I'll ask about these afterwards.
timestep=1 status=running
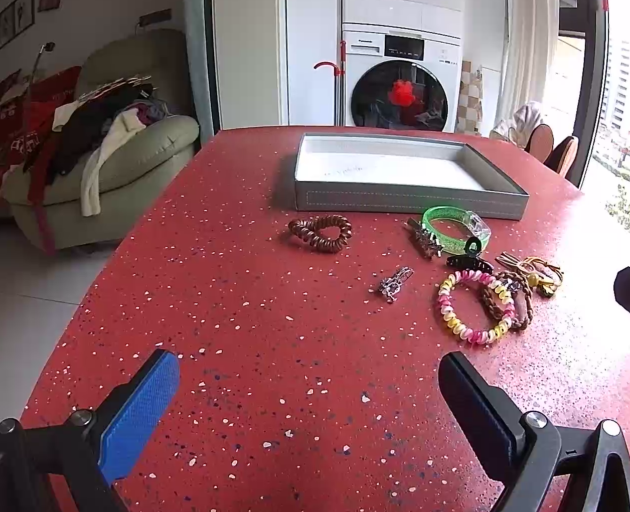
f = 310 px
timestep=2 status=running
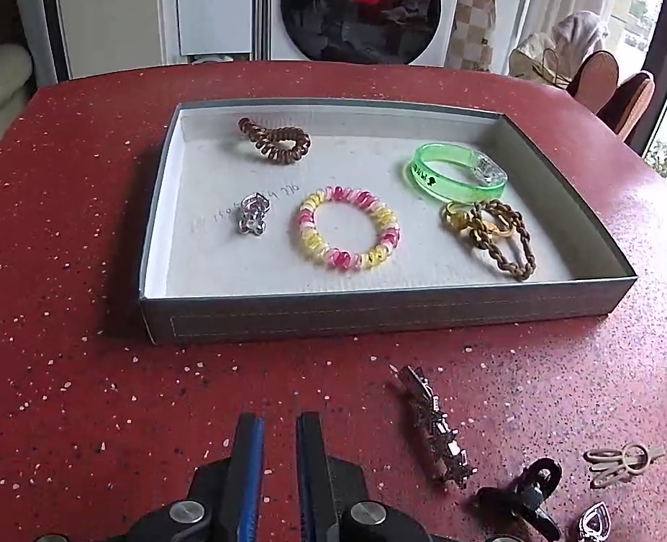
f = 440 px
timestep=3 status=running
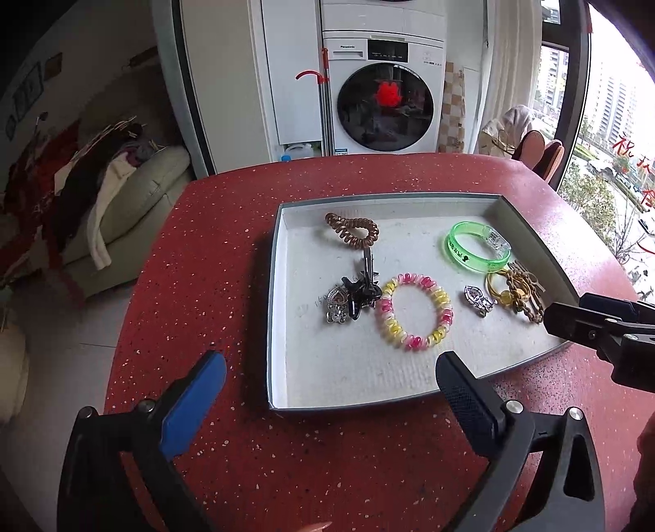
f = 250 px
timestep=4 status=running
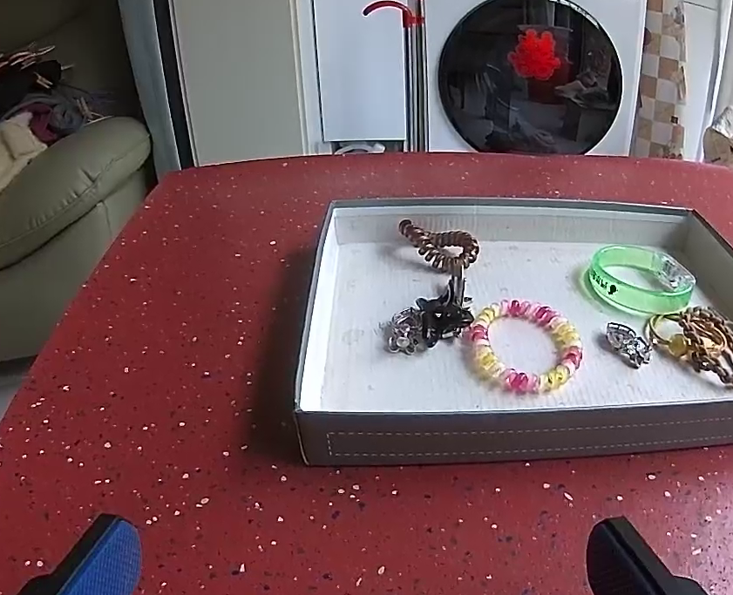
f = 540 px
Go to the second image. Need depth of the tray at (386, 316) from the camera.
9 inches
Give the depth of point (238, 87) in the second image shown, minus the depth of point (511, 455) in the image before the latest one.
16 inches
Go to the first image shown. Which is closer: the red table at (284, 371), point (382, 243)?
the red table at (284, 371)
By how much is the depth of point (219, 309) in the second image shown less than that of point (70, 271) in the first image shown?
35 inches
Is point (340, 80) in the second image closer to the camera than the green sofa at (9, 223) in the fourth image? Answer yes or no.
yes
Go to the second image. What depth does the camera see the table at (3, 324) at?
8 inches
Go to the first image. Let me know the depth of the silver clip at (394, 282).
9 inches
